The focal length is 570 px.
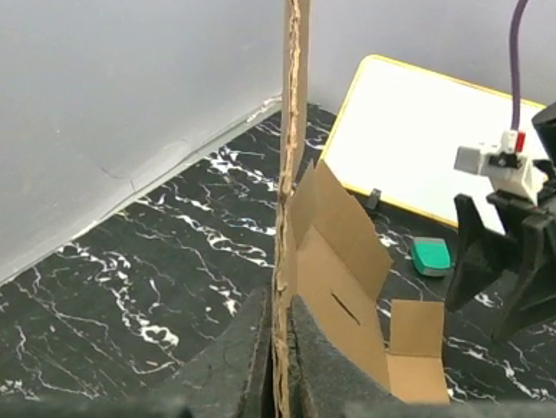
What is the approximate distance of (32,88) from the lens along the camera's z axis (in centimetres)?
59.4

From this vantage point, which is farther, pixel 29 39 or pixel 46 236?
pixel 46 236

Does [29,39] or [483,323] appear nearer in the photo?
[29,39]

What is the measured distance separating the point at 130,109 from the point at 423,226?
419mm

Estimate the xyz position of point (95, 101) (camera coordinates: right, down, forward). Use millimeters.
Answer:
(-215, -127, 673)

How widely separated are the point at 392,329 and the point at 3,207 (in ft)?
1.461

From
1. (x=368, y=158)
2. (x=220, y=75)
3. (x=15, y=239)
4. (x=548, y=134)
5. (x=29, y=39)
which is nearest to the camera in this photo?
(x=548, y=134)

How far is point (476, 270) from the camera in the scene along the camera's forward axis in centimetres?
58.7

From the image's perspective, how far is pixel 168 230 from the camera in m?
0.717

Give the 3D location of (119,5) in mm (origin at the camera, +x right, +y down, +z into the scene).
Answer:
(-179, -231, 649)

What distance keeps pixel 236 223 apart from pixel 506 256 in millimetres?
335

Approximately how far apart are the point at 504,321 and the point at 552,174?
0.493 feet

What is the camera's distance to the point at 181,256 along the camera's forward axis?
68.5 centimetres

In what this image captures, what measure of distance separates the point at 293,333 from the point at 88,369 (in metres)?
0.496

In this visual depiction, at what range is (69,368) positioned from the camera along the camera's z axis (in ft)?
1.794

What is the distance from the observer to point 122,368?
555mm

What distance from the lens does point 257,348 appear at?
0.102 m

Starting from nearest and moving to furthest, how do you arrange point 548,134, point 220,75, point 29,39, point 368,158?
point 548,134 → point 29,39 → point 368,158 → point 220,75

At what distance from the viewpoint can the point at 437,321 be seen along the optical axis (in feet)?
1.975

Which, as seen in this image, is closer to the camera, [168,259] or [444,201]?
[168,259]

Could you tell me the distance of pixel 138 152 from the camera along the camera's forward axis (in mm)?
773

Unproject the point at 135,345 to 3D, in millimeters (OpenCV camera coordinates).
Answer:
(-147, 141, 576)

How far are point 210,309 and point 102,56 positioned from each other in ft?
1.031
